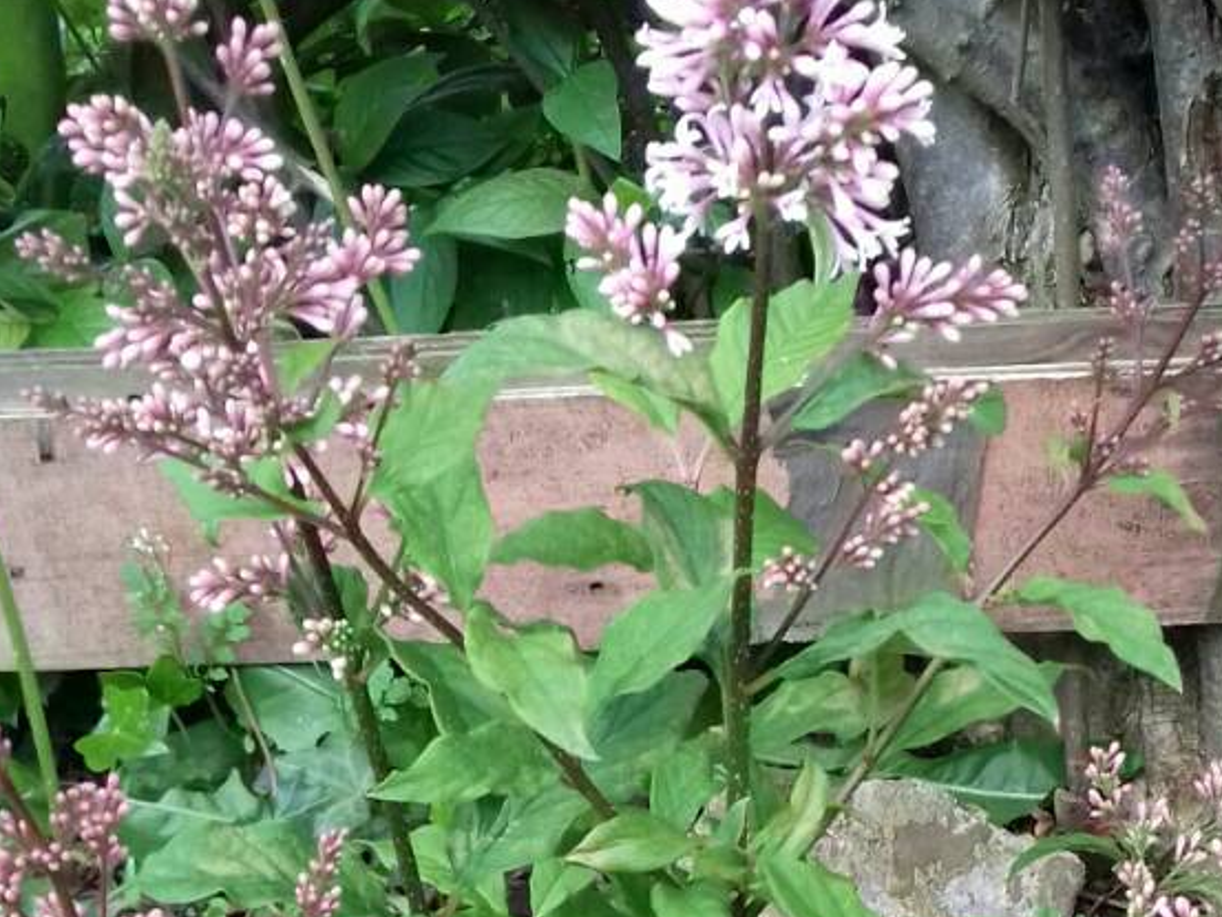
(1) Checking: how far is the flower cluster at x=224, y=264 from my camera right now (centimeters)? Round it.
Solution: Approximately 62 centimeters.
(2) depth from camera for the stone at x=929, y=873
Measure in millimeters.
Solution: Approximately 1100 millimeters.
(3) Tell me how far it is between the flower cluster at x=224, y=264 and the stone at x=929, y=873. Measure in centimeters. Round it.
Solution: Approximately 58 centimeters.
